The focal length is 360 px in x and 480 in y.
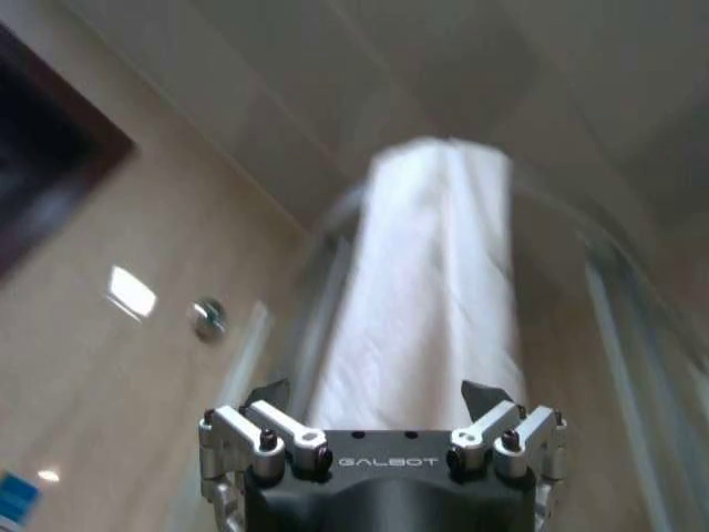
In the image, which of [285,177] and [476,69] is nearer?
[476,69]

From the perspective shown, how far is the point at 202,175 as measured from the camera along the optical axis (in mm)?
1247

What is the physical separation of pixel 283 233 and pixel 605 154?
1060 mm

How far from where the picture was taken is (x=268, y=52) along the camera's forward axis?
1.10 meters

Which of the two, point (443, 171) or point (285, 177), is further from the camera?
point (285, 177)

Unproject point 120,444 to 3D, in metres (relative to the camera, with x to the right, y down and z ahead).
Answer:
(-0.546, 0.304, 0.826)

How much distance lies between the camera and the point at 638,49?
2.876 feet

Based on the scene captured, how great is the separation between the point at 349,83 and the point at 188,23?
1.722 feet

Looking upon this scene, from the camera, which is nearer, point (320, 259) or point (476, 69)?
point (320, 259)

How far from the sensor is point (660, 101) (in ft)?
3.00

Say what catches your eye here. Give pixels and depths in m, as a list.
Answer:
- hanging towel [432,288]: 0.469 m

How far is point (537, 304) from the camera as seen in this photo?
51.54 inches

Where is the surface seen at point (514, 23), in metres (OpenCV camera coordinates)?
(0.407, -0.473, 0.913)

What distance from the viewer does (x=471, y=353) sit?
435 mm

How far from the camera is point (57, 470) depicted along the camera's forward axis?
746 millimetres

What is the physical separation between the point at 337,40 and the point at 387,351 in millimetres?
863

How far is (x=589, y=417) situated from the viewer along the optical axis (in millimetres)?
1046

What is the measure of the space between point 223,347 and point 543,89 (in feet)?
3.47
